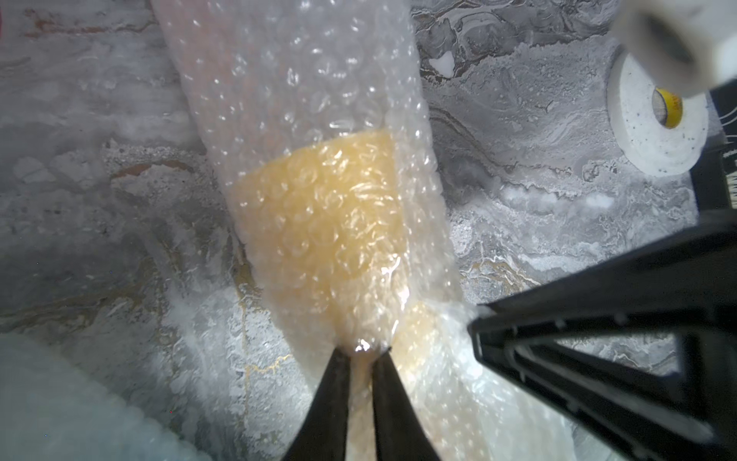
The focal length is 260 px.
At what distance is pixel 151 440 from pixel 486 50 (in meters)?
0.317

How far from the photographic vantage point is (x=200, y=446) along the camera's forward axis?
0.461ft

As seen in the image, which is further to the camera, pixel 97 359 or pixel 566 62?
pixel 566 62

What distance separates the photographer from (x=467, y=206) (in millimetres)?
191

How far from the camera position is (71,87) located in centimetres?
13.2

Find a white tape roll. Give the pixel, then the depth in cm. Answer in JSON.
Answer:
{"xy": [653, 131], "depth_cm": 23.3}

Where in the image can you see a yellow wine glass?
[327, 223]

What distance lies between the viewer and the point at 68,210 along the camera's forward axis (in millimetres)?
130

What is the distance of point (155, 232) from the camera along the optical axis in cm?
13.9

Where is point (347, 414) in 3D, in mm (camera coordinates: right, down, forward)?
(-5, 50, 71)

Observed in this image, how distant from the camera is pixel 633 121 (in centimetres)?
22.8

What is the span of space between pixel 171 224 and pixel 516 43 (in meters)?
0.275

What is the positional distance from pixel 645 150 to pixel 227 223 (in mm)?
347

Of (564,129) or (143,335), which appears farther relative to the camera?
(564,129)

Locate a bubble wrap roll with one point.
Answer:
(319,79)

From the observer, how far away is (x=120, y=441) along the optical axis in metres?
0.131

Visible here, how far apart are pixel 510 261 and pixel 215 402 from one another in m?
0.213

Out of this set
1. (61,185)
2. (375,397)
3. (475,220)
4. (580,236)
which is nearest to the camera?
(375,397)

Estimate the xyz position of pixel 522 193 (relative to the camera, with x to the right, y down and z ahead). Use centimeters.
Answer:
(12.6, -2.0, 20.4)

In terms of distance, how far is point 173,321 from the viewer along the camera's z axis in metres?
0.140
